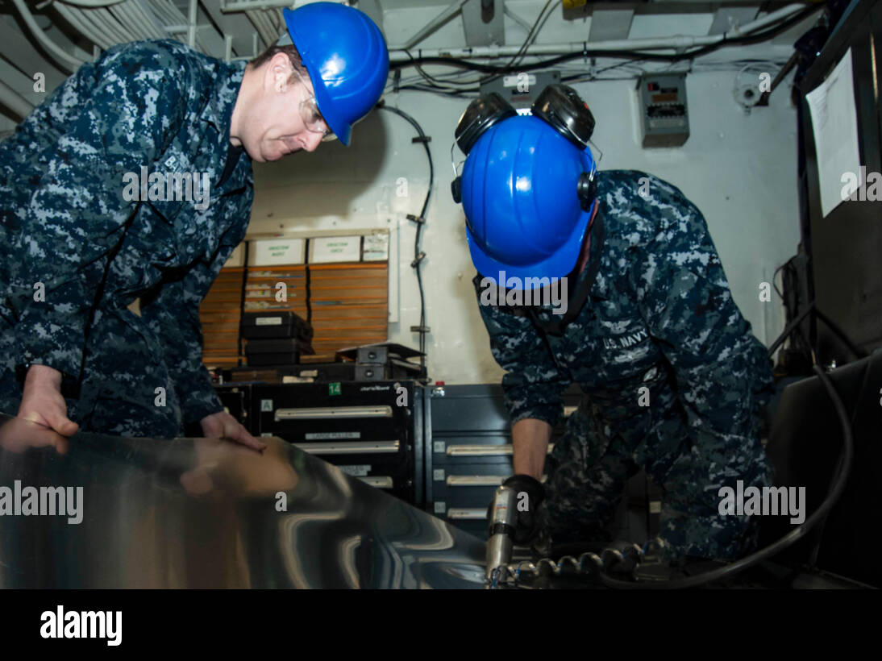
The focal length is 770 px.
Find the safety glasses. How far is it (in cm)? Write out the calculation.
Location: (313, 114)
Opposite edges: (293, 70), (326, 142)
Apparent size = √((326 − 293)² + (142 − 70)²) = 79 px
Actual size ≈ 12.5 cm
Depth = focal length × actual size ÷ apparent size = 770 × 12.5 ÷ 79 = 121.8 cm
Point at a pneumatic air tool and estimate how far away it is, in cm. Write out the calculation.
Location: (512, 522)
Opposite edges: (489, 587), (526, 476)
Apparent size = √((526 − 489)² + (587 − 476)²) = 117 px
Actual size ≈ 17.5 cm
Depth = focal length × actual size ÷ apparent size = 770 × 17.5 ÷ 117 = 115.2 cm
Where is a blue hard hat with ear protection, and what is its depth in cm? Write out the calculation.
Location: (526, 183)
Opposite edges: (524, 288), (547, 87)
Apparent size = √((547 − 524)² + (288 − 87)²) = 202 px
Actual size ≈ 30.7 cm
Depth = focal length × actual size ÷ apparent size = 770 × 30.7 ÷ 202 = 117.0 cm
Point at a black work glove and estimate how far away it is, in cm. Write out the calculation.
Location: (526, 506)
Opposite edges: (523, 473), (527, 543)
Apparent size = √((527 − 523)² + (543 − 473)²) = 70 px
Actual size ≈ 10.7 cm
Depth = focal length × actual size ÷ apparent size = 770 × 10.7 ÷ 70 = 117.7 cm
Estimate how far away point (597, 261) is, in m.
1.281
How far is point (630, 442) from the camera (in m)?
1.541
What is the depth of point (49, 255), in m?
1.029
